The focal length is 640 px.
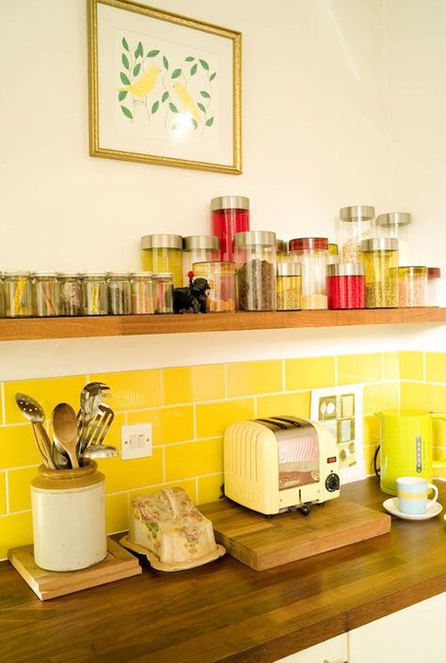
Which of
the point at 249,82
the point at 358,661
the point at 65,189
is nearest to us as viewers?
the point at 358,661

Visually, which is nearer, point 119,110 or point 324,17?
point 119,110

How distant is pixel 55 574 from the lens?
1414 mm

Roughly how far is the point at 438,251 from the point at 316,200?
45 centimetres

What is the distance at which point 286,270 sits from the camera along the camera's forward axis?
1731 millimetres

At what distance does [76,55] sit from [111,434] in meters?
0.99

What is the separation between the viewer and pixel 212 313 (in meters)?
1.55

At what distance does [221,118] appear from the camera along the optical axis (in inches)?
73.4

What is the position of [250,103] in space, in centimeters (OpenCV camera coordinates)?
(9, -70, 195)

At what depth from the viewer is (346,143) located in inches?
85.3

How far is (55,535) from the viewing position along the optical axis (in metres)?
1.42

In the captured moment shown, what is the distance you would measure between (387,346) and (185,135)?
3.38 feet

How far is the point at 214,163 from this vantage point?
186 cm

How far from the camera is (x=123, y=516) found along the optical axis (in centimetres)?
175

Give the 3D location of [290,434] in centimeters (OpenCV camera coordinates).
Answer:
(18, 28, 174)

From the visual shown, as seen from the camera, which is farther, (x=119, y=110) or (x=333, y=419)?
(x=333, y=419)

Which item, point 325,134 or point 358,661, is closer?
point 358,661

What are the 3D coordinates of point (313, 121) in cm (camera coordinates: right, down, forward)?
(30, -69, 209)

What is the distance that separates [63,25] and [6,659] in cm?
144

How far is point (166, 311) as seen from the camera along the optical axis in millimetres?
1525

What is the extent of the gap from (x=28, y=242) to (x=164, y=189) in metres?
0.42

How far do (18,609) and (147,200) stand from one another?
1062 mm

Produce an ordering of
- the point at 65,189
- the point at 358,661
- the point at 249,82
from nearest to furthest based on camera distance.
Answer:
the point at 358,661 < the point at 65,189 < the point at 249,82
